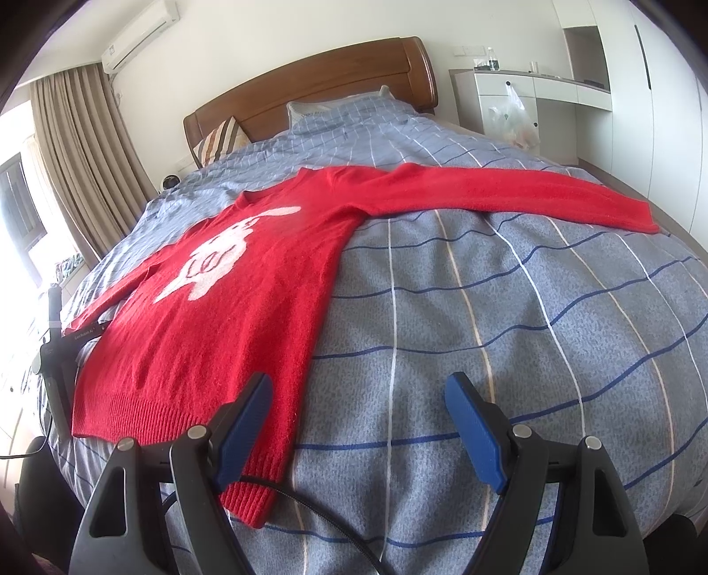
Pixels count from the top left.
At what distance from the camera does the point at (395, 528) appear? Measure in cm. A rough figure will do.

9 centimeters

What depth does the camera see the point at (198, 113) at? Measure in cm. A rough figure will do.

138 centimeters

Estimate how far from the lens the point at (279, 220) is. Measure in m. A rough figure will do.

0.32 meters

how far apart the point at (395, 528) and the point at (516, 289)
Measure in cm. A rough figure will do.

15 centimeters

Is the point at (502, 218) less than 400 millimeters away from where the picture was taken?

yes

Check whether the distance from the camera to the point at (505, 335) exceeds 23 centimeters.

no

